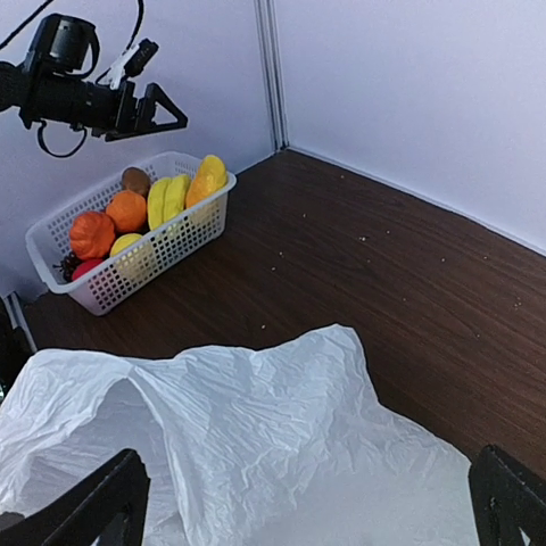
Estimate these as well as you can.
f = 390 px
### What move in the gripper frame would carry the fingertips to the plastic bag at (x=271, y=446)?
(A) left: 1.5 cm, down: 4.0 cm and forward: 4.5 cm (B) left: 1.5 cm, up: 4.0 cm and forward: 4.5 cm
A

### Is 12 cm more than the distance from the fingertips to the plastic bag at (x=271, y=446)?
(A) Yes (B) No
A

